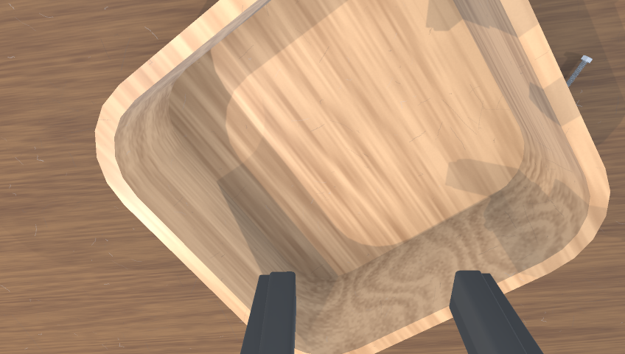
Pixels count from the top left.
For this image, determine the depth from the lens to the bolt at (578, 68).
8 inches

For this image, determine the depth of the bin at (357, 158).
9 inches

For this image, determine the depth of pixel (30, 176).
10 inches

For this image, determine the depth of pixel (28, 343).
13 inches

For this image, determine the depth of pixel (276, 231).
10 inches

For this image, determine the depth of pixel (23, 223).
11 inches

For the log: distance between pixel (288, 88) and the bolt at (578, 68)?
6 inches

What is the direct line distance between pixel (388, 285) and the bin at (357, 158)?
3 inches

